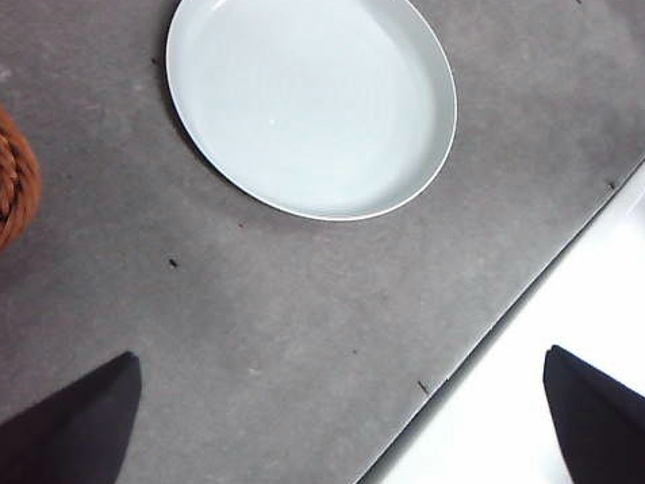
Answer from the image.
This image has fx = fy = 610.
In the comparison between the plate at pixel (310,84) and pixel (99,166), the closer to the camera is pixel (99,166).
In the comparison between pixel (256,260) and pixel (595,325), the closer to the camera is pixel (256,260).
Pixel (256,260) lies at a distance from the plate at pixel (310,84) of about 0.12 meters.
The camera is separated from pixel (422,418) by 0.36 meters.
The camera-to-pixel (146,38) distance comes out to 0.37 meters.
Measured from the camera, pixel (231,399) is 0.33 meters away.
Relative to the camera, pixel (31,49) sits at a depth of 0.34 meters.
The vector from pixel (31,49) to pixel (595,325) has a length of 0.39 meters.
